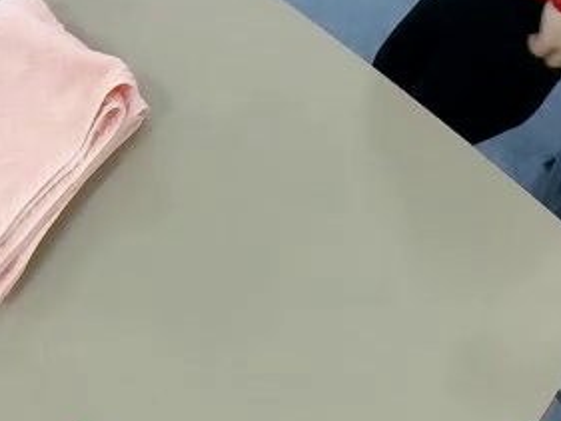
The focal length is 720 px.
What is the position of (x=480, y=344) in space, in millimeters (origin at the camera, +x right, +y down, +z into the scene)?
(200, 132, 695)

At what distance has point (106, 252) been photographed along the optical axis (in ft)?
2.206

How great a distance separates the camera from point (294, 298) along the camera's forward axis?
0.684 metres

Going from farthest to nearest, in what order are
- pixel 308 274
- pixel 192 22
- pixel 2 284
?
pixel 192 22 > pixel 308 274 > pixel 2 284

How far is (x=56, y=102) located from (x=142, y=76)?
4.52 inches

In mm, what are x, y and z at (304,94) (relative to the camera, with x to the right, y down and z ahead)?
(25, -121, 748)

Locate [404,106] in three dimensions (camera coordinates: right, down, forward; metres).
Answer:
(0.132, -0.112, 0.760)

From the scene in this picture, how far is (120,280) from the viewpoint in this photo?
0.667m

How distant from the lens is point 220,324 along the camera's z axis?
0.668m

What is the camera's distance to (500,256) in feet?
2.383

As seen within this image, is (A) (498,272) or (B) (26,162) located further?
(A) (498,272)

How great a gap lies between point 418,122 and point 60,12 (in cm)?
40.2

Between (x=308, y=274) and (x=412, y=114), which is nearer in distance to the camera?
(x=308, y=274)

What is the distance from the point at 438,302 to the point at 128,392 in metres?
0.312

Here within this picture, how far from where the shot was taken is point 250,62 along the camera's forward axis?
2.463 ft

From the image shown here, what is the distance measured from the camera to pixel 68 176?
2.108 ft

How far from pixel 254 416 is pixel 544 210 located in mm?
378

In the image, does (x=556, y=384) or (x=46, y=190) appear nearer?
(x=46, y=190)

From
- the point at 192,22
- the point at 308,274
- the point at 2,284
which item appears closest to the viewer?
the point at 2,284

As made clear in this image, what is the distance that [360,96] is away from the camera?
75.7 centimetres

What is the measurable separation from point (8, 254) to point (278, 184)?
268 millimetres

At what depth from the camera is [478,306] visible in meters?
0.707

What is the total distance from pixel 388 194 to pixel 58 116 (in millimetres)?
332
